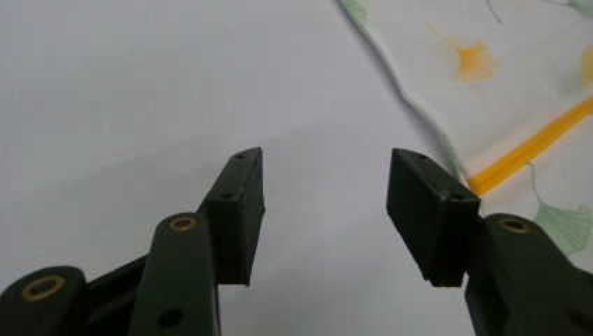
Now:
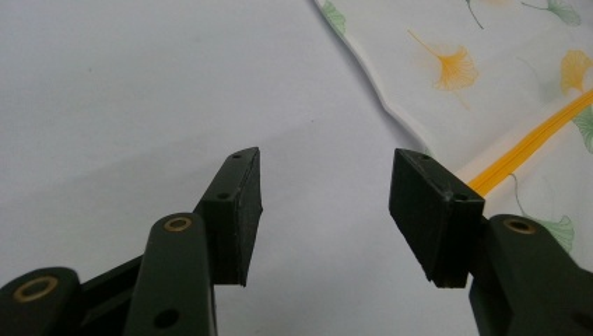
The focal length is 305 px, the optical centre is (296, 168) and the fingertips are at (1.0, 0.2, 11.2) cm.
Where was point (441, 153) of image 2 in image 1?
[458, 139]
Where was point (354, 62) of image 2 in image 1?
[374, 53]
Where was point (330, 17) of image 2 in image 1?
[352, 10]
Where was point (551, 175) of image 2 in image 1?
[569, 166]
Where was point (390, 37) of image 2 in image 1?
[410, 29]
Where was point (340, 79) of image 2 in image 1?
[360, 69]
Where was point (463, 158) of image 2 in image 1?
[481, 145]
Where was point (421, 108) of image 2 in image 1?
[439, 97]
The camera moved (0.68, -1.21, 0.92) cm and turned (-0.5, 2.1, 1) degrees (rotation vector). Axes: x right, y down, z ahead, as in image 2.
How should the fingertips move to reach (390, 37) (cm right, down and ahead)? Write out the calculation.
Same point in image 1: (410, 29)
Lens distortion: small
With the camera's turn undone = (410, 29) rotated by (0.5, -2.1, -1) degrees = (395, 26)
Shift in y = 26 - 37 = -11 px
Pixels from centre = 26 - 168 = -142 px
Depth = (focal length * move down - pixels from centre * move ahead) / shift = (305 * (-1.21) - (-142) * 0.92) / (-11) = (-369.05 - (-130.64)) / (-11) = -238.41 / (-11) = 21.7 cm
Right of the camera = (x - centre x) * depth / focal length = (390 - 296) * 21.7 / 305 = 6.7 cm
Down from the camera = (y - centre y) * depth / focal length = (37 - 168) * 21.7 / 305 = -9.3 cm
From the fingertips = (right, down, depth) - fingertips = (6.7, -9.3, 21.7) - (1.0, 0.2, 11.2) = (5.7, -9.5, 10.5) cm
Would the fingertips close on that exact spot? no
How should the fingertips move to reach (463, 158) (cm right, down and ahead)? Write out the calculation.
Same point in image 1: (481, 145)
Lens distortion: small
With the camera's turn undone = (481, 145) rotated by (0.5, -2.1, -1) degrees = (466, 140)
Shift in y = 140 - 158 = -18 px
Pixels from centre = 140 - 168 = -28 px
Depth = (focal length * move down - pixels from centre * move ahead) / shift = (305 * (-1.21) - (-28) * 0.92) / (-18) = (-369.05 - (-25.76)) / (-18) = -343.29 / (-18) = 19.1 cm
Right of the camera = (x - centre x) * depth / focal length = (463 - 296) * 19.1 / 305 = 10.5 cm
Down from the camera = (y - centre y) * depth / focal length = (158 - 168) * 19.1 / 305 = -0.6 cm
From the fingertips = (right, down, depth) - fingertips = (10.5, -0.6, 19.1) - (1.0, 0.2, 11.2) = (9.5, -0.8, 7.9) cm
Would the fingertips close on that exact spot? no
